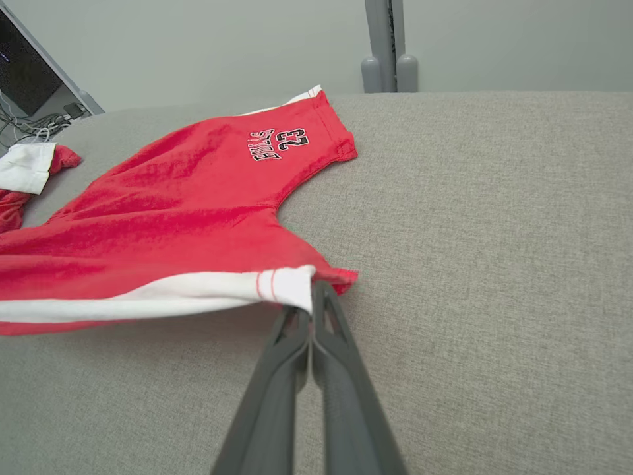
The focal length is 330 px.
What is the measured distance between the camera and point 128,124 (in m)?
0.494

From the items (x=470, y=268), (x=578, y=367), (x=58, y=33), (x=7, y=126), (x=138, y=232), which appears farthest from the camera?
(x=7, y=126)

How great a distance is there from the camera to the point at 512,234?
0.720 ft

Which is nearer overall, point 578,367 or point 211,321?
point 578,367

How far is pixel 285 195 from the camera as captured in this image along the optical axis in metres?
0.287

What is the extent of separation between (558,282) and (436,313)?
7.3cm

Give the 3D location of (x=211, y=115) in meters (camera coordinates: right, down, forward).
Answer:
(-0.138, -0.160, 0.422)

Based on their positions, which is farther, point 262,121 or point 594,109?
point 262,121

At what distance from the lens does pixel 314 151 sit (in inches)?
12.17

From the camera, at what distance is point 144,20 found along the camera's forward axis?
71.4 cm

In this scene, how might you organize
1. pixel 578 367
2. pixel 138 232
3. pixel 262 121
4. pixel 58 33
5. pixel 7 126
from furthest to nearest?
1. pixel 7 126
2. pixel 58 33
3. pixel 262 121
4. pixel 138 232
5. pixel 578 367

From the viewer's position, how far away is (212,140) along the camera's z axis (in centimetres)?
34.7

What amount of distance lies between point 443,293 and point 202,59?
79.5 centimetres

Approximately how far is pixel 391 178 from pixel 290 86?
56.3cm

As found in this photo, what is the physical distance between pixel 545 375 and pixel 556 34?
21.81 inches

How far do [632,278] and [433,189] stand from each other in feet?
0.423

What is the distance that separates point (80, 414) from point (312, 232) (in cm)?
22.1

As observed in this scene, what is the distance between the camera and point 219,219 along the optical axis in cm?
26.6

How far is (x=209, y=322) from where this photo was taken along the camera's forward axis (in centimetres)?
23.8

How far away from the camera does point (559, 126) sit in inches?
10.69

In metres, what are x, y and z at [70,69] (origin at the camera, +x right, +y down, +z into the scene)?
(-0.746, -0.510, 0.935)

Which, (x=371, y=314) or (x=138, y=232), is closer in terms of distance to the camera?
(x=371, y=314)

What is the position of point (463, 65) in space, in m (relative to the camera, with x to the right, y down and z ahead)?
(0.258, -0.303, 0.578)
